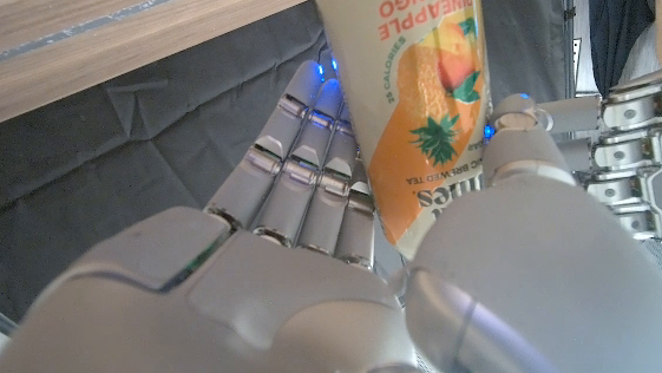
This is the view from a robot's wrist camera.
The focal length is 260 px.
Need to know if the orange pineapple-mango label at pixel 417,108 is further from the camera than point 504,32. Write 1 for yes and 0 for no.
0

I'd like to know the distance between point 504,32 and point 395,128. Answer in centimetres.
89.7 centimetres.

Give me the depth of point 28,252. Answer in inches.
18.4 inches.

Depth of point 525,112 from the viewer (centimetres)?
9.0 centimetres.

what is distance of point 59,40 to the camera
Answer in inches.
9.0 inches.

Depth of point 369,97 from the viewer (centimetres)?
9.1 centimetres.

